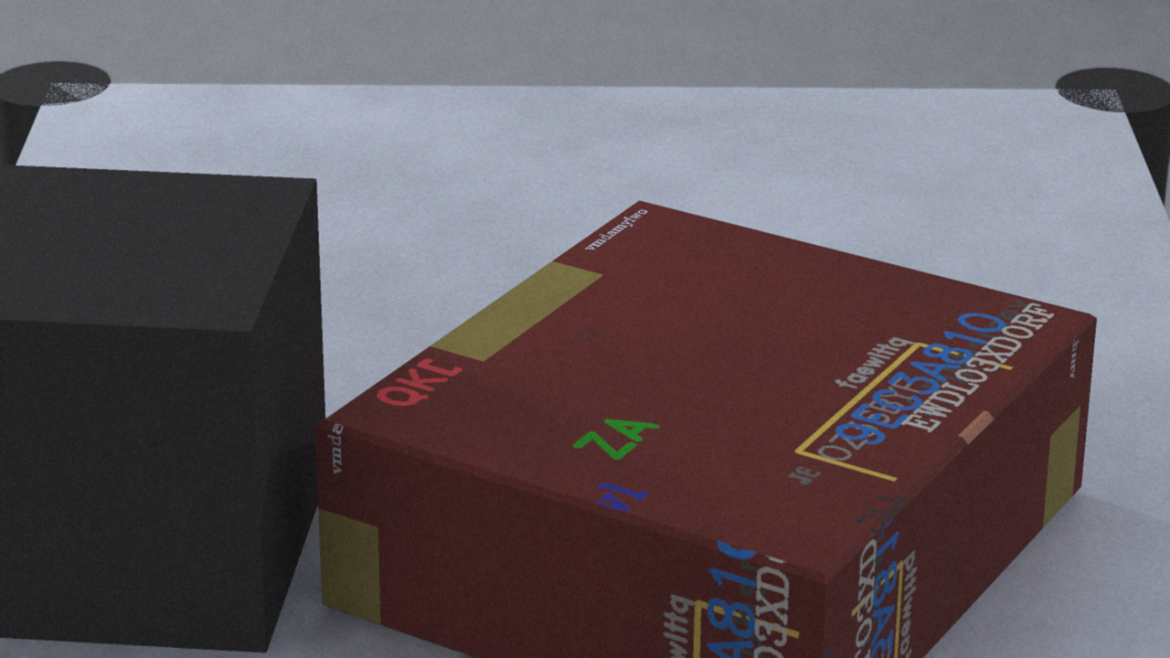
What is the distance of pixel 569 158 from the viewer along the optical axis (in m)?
0.52

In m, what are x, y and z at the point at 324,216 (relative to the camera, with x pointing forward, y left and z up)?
(0.499, 0.043, 0.019)

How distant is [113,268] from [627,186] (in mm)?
151

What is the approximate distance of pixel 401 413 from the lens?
379 millimetres

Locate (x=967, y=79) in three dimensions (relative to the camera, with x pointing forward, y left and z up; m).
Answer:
(3.394, -0.431, 0.280)

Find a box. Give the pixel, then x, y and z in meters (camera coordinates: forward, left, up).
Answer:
(706, 454), at (0.370, -0.015, -0.015)

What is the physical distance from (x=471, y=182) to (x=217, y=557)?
14.9cm

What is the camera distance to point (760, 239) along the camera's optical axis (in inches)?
16.76

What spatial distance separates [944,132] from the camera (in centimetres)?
53.2

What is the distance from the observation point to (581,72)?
11.175 feet

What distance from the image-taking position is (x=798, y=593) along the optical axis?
34.7 centimetres

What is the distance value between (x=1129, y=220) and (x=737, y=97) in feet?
0.27

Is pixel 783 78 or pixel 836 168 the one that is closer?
pixel 836 168

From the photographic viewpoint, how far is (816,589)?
0.35 m

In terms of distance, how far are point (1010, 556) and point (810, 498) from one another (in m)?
0.05

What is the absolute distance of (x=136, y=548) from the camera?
375 millimetres

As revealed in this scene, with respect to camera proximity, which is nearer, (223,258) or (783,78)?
(223,258)

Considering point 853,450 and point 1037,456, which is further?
point 1037,456
